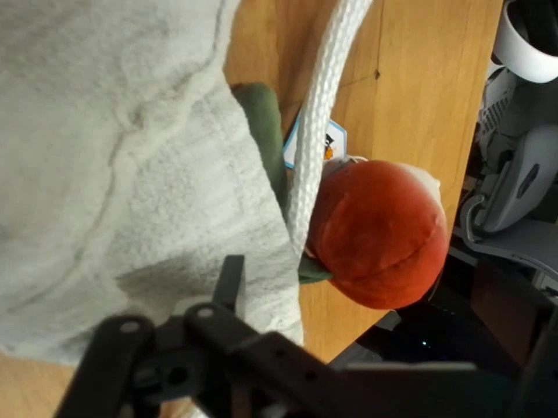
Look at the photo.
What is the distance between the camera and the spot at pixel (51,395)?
Its depth is about 182 millimetres.

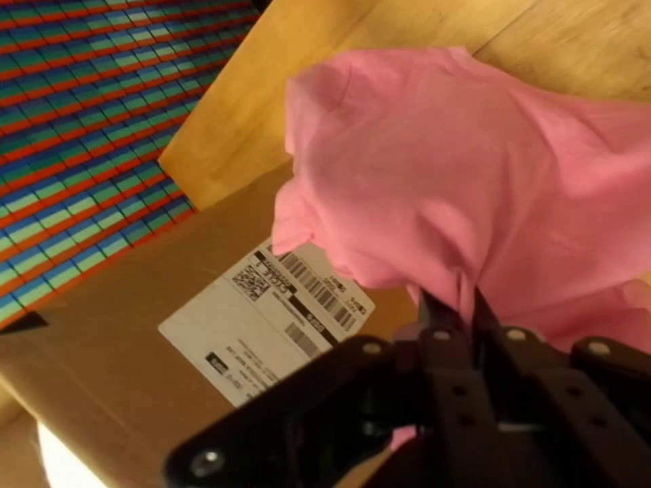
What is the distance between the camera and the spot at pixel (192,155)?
Its depth is about 585 millimetres.

